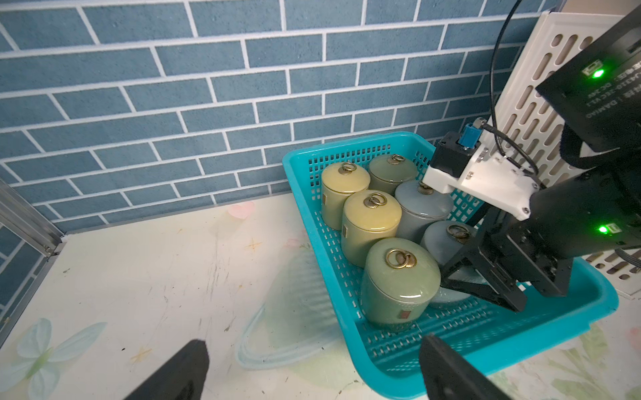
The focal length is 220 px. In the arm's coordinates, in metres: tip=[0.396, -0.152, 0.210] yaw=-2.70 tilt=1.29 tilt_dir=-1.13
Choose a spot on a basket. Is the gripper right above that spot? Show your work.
Basket: pixel (347, 145)
Spot straight below the gripper: below the picture
Error right in the picture ≈ 0.060 m
Error up in the picture ≈ 0.344 m
Picture right, in the arm's axes = (cos(yaw), sin(yaw)) = (cos(-2.70), sin(-2.70)) = (-0.904, -0.427)
Picture up, in the arm's axes = (-sin(yaw), cos(yaw)) = (0.427, -0.904)
Move = error right · picture right + error up · picture up = 0.060 · (-0.904, -0.427) + 0.344 · (0.427, -0.904) = (0.093, -0.337) m
Goal = tip + move = (0.396, -0.152) + (0.093, -0.337) = (0.489, -0.489) m
Length of the move = √(0.093² + (-0.337)²) = 0.350 m
Lined up (within 0.02 m)? 0.350 ≥ 0.02, so no
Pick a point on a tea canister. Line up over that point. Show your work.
Tea canister: pixel (438, 244)
Spot straight below the gripper: below the picture
Error right in the picture ≈ 0.149 m
Error up in the picture ≈ 0.137 m
Picture right, in the arm's axes = (cos(yaw), sin(yaw)) = (cos(-2.70), sin(-2.70)) = (-0.904, -0.427)
Picture up, in the arm's axes = (-sin(yaw), cos(yaw)) = (0.427, -0.904)
Move = error right · picture right + error up · picture up = 0.149 · (-0.904, -0.427) + 0.137 · (0.427, -0.904) = (-0.076, -0.187) m
Goal = tip + move = (0.396, -0.152) + (-0.076, -0.187) = (0.320, -0.339) m
Length of the move = √((-0.076)² + (-0.187)²) = 0.202 m
Already lined up (within 0.02 m)? 0.202 ≥ 0.02, so no
